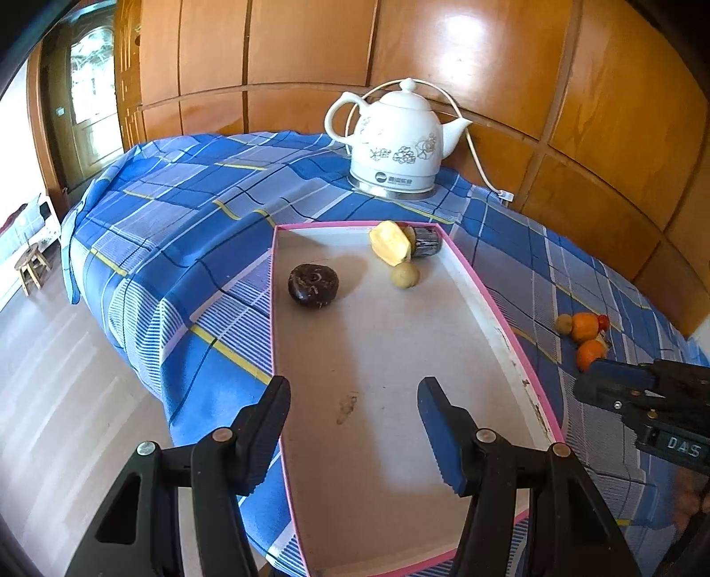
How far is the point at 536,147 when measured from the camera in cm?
38.3

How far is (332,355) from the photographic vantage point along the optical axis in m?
0.207

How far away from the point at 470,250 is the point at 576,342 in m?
0.185

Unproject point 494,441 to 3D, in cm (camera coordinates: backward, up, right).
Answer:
(-6.8, -4.1, 4.4)

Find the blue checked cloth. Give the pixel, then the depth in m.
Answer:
(177, 231), 0.279 m

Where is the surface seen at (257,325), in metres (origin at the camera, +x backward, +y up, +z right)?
(-0.218, -0.014, -0.080)

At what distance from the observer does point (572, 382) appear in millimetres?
212

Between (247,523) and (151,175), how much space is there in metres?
0.691

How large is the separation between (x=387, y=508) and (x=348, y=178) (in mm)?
463

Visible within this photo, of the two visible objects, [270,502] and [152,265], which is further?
[152,265]

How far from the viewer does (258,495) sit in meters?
0.145

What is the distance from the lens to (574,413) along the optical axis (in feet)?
0.607

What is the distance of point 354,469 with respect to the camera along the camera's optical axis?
152 mm

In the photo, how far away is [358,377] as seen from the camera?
197 millimetres

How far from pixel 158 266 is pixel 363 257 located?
0.760 feet

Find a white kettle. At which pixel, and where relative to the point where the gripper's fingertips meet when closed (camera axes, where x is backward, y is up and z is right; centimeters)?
(399, 142), offset (-20.6, 27.6, 6.8)

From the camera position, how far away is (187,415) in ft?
0.565

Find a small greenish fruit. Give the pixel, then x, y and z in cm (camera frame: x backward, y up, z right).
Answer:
(404, 275), at (-24.8, 3.1, 4.9)

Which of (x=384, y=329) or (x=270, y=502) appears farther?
(x=384, y=329)

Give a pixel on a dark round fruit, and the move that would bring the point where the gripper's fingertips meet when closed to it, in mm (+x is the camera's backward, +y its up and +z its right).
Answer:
[313, 284], offset (-91, 55, -32)

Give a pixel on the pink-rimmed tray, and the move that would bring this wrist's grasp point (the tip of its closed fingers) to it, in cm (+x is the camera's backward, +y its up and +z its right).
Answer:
[483, 295], offset (-10.3, 4.8, 12.3)

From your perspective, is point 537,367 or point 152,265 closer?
point 537,367
